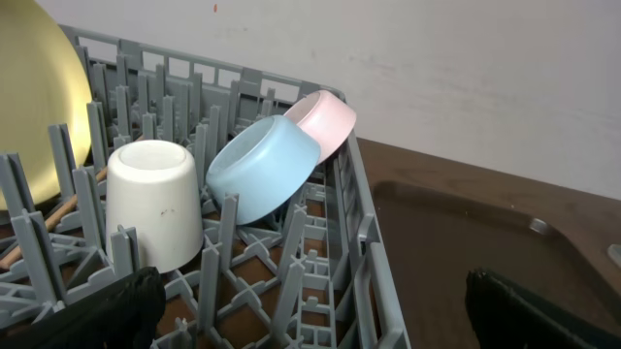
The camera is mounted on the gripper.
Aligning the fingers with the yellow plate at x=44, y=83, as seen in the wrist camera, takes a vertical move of 1.5 centimeters up.
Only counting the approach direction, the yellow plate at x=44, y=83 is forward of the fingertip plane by 26.2 centimeters.
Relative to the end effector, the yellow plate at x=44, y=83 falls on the left.
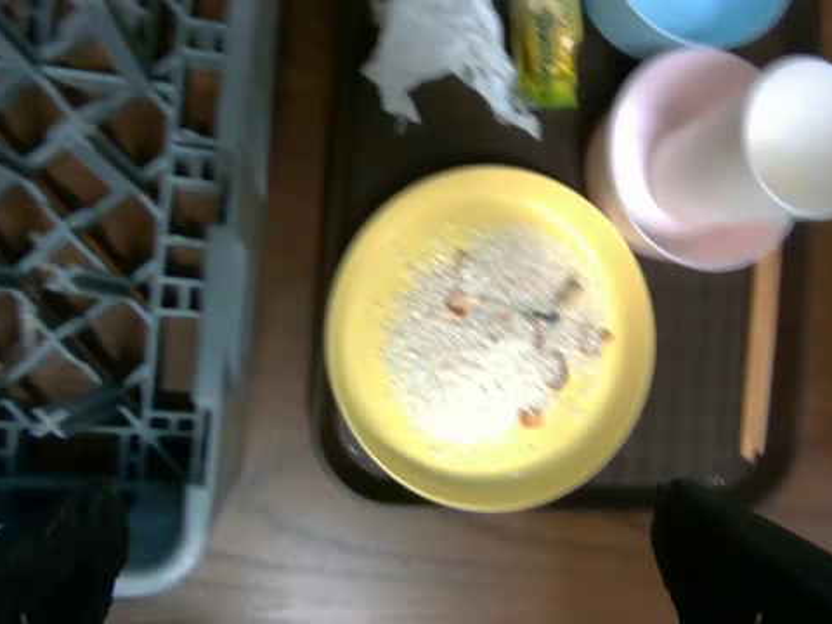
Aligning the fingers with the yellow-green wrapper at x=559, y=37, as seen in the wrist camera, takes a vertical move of 7.3 centimeters up.
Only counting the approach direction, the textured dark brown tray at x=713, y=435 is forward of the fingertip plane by 20.8 centimeters.
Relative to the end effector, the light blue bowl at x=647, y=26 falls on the right.
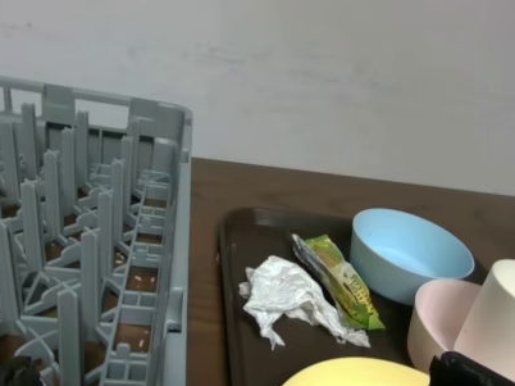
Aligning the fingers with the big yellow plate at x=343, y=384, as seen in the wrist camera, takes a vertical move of 15.3 centimeters down.
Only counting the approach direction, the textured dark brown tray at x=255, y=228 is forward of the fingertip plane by 35.0 centimeters.
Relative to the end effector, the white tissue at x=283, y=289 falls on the right.
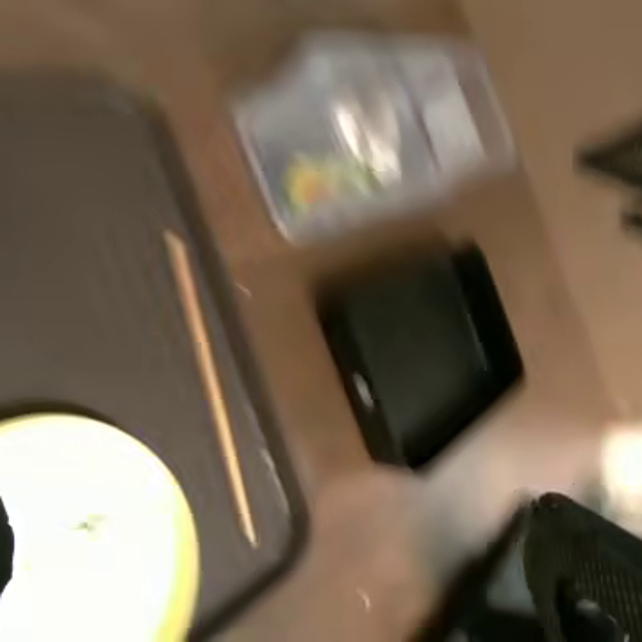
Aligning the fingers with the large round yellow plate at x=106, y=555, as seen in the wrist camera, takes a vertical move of 21.8 centimeters down.
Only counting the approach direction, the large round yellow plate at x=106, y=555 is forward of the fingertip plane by 18.9 centimeters.
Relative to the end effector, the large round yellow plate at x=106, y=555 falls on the left.
